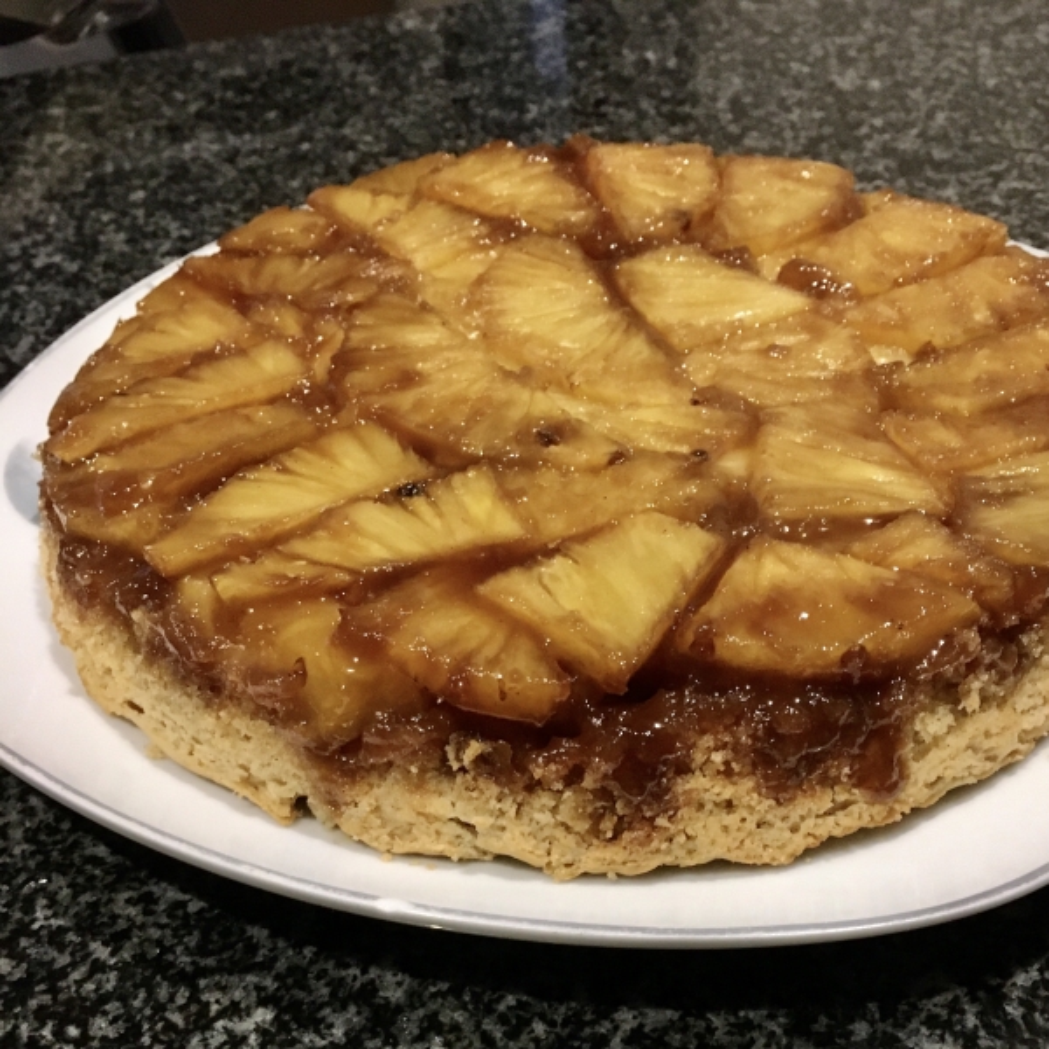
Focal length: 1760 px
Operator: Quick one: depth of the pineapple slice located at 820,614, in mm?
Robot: 373 mm
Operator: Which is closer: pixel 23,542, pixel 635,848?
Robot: pixel 635,848
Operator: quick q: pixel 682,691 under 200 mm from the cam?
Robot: no
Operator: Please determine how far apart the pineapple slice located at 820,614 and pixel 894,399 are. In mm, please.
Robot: 93 mm
